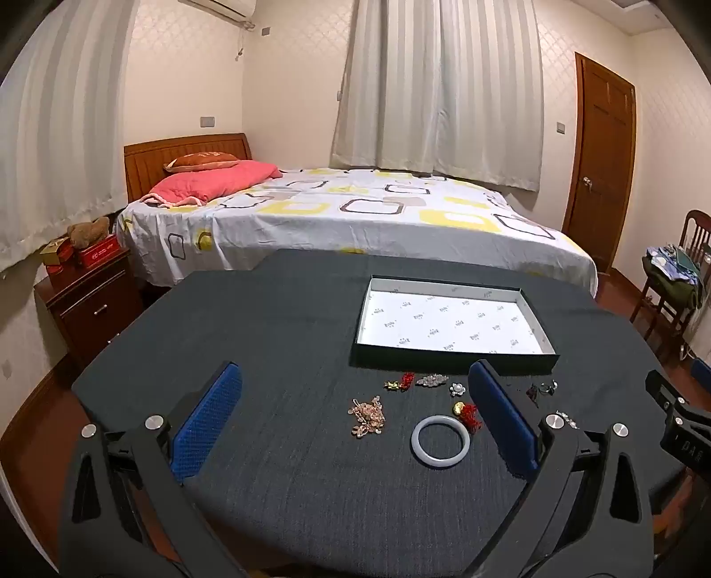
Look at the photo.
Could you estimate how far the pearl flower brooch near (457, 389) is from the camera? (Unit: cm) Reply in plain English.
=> The depth is 33.4 centimeters.
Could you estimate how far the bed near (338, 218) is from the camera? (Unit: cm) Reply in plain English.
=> The depth is 81.3 centimeters.
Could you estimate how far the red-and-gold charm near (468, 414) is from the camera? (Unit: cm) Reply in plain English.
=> The depth is 29.1 centimeters.
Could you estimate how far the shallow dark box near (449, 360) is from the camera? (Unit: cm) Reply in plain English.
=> The depth is 36.1 centimeters.
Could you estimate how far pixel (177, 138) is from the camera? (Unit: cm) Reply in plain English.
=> The depth is 129.6 centimeters.
